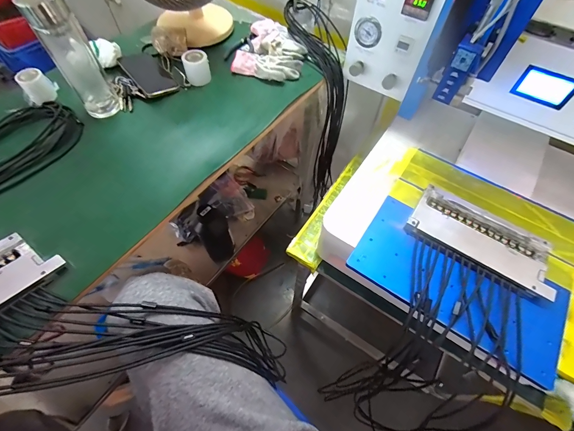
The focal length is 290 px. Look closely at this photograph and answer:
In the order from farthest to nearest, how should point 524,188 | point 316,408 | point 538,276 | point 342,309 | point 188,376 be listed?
point 342,309
point 316,408
point 524,188
point 538,276
point 188,376

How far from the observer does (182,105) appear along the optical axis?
24.89 inches

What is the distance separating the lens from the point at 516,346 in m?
0.387

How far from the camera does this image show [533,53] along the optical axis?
48.8 cm

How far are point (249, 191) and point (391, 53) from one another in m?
0.600

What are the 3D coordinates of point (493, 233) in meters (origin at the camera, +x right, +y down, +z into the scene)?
(0.334, 0.029, 0.471)

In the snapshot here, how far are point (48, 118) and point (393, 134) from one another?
70.8 cm

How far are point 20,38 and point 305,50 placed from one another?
2.177 meters

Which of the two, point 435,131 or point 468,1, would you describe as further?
point 435,131

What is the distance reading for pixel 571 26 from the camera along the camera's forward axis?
16.81 inches

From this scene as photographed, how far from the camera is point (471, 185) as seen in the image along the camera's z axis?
531 millimetres

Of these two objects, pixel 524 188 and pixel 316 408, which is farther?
pixel 316 408

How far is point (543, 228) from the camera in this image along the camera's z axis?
0.487 metres

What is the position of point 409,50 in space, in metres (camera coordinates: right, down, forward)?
(0.244, -0.328, 0.577)

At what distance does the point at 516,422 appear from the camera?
2.832ft

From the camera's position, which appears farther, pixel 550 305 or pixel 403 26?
pixel 403 26

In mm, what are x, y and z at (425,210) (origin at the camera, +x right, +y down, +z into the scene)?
(230, -8, 484)

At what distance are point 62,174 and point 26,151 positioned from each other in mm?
72

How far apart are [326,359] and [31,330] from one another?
2.899 feet

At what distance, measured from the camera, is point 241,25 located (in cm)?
79.0

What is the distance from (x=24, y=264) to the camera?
40.7 centimetres

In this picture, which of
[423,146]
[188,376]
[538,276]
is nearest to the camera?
[188,376]

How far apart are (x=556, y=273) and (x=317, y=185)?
0.643 meters
